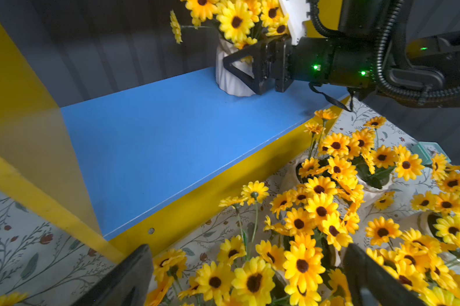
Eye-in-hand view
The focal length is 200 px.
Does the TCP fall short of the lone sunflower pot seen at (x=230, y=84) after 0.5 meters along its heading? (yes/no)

No.

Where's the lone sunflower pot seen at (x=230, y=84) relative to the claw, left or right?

Left.

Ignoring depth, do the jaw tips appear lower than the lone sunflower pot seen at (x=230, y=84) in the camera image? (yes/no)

Yes.

